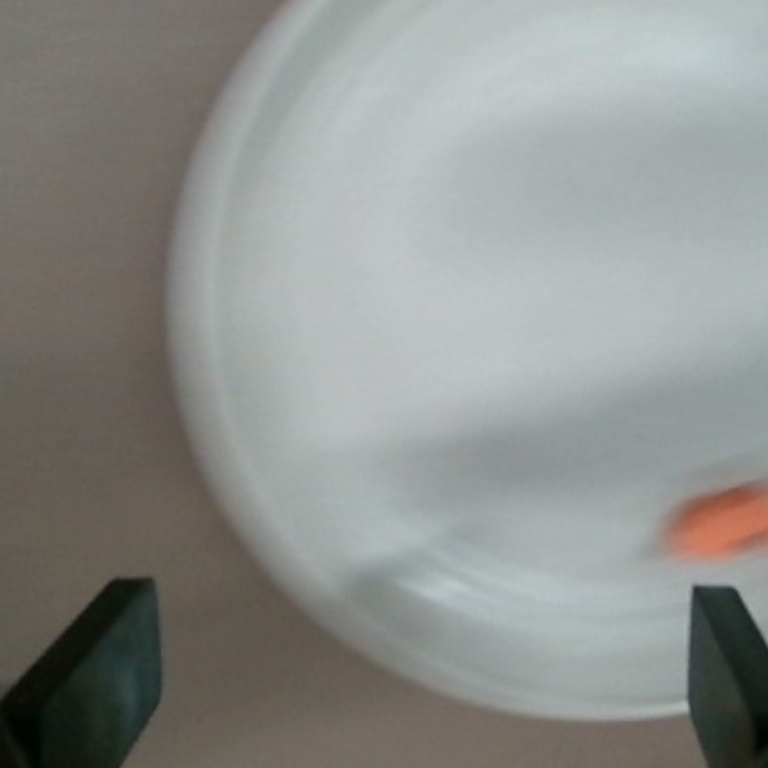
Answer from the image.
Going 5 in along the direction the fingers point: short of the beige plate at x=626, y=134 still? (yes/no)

no

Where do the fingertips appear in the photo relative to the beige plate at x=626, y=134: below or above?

below

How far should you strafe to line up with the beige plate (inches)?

right: 1.7

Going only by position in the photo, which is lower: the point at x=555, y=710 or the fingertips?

the point at x=555, y=710

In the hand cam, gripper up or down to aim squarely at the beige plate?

up

